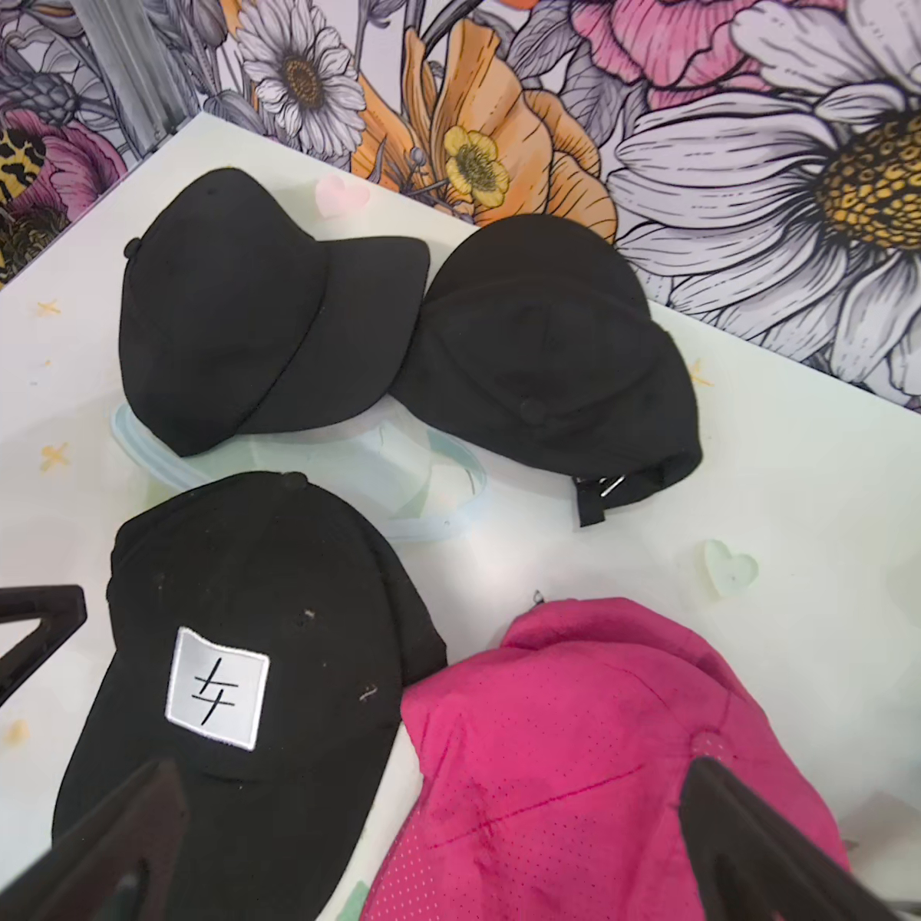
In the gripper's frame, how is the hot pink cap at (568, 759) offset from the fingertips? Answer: Right: 6.1 cm / down: 12.2 cm / forward: 9.5 cm.
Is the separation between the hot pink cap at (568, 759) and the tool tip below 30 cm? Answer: Yes.
